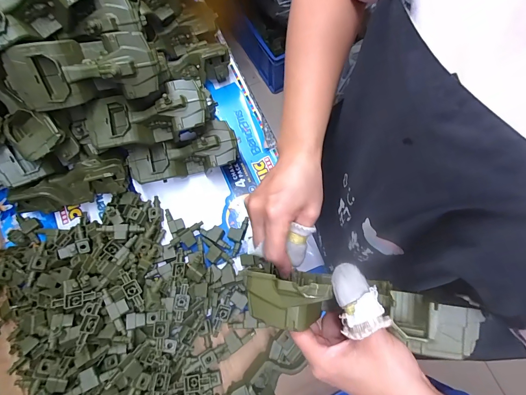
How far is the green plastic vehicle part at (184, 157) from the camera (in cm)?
49.8
